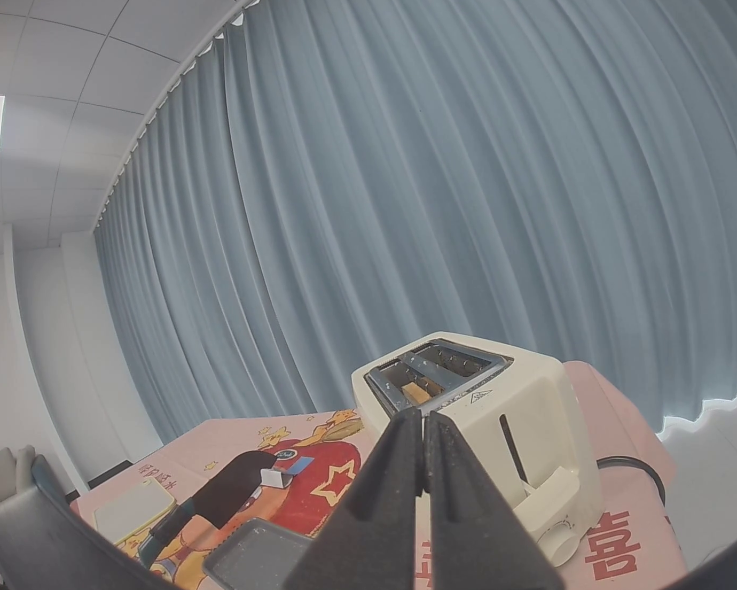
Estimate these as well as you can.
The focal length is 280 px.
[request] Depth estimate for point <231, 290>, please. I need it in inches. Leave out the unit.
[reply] 59
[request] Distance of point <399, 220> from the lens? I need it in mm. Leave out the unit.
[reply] 984
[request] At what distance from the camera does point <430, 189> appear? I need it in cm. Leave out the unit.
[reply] 92
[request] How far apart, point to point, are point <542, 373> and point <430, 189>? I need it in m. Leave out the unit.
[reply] 0.89
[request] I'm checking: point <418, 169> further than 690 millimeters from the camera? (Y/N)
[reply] Y
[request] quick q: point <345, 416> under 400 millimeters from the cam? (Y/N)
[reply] N
